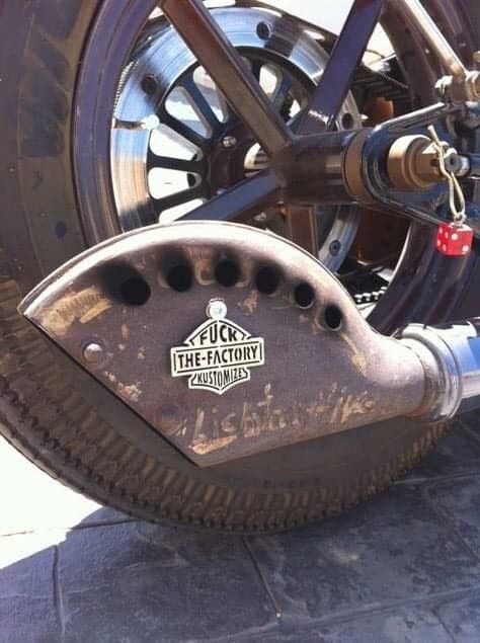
Operator: From where this photo was taken, how far away is the axle nut, in inches? Tell me briefly.
Robot: That's 44.3 inches.
Operator: I need to know if the brake rotor is closer than 25 inches to the camera. Reply YES or NO.
Robot: NO
Operator: What is the depth value of the red dice keychain @ (458, 227), in inches? Tell me briefly.
Robot: 44.5 inches or so.
Operator: Camera-to-wheel spoke @ (240, 199) range, in inches? Tell me briefly.
Robot: I'd say 48.0 inches.
Operator: Need depth of the metal badge from the camera. Measure in inches. Tell me briefly.
Robot: Depth: 36.8 inches.
Operator: Quick one: the rusty heat shield nearer the lens than the spot at (335, 502)? Reply YES or NO.
Robot: YES
